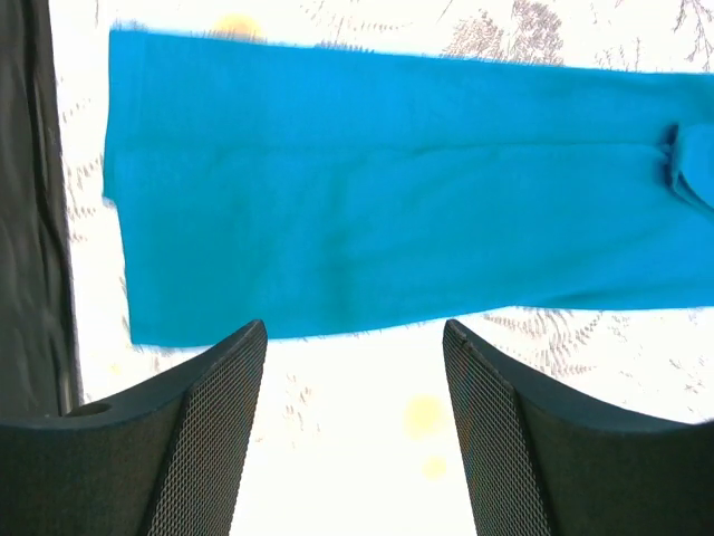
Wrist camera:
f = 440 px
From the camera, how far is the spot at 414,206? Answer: about 30.0 cm
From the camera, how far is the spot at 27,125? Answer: about 27.2 cm
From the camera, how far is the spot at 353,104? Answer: about 29.1 cm
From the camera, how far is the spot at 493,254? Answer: about 30.7 cm
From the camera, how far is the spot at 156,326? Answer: about 29.1 cm
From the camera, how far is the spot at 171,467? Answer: about 7.5 cm
